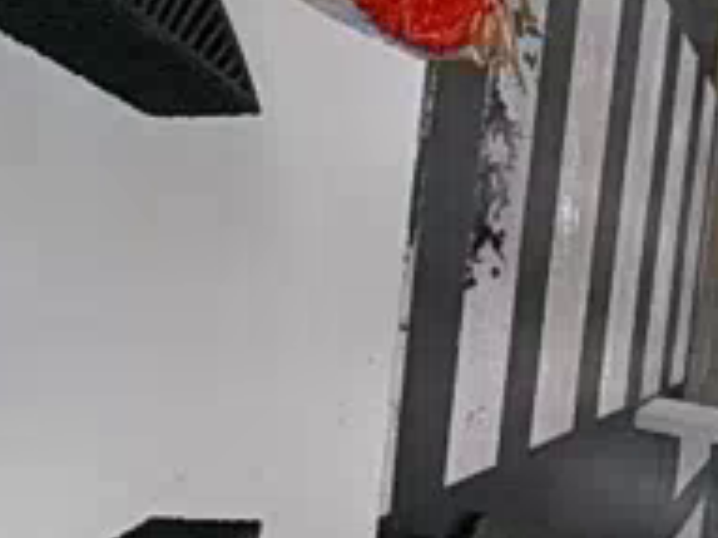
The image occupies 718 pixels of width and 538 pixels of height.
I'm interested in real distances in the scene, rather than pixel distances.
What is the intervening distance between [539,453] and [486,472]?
1.746 feet

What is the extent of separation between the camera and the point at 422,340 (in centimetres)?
228.7

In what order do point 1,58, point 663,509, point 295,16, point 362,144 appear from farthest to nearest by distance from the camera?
point 663,509 > point 362,144 > point 295,16 > point 1,58

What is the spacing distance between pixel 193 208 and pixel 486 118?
213.0cm

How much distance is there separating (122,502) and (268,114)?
0.228m

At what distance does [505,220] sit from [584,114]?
87.9cm

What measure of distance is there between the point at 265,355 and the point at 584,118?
301.3 centimetres

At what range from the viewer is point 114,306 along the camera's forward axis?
42.6cm

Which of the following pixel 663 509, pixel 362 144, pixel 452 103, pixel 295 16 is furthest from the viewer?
pixel 663 509

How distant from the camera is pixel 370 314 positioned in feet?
2.016

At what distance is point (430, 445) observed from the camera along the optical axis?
2396mm

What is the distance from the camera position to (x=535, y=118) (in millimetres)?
2832

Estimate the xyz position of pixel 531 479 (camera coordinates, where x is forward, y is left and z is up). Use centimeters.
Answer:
(315.5, -68.4, -83.9)

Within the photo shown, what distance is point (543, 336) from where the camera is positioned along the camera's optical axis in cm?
310.4

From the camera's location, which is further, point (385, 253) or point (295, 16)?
point (385, 253)

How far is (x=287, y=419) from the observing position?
0.544m

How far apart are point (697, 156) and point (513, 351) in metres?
3.307

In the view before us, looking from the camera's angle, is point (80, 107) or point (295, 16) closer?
point (80, 107)

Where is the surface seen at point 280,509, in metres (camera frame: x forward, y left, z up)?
(0.547, 0.049, -0.157)

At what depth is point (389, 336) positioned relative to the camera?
635mm

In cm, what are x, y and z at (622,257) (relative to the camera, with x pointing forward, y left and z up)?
(397.3, -132.4, 6.2)

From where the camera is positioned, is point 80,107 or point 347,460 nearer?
point 80,107

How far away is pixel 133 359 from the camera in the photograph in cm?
43.9
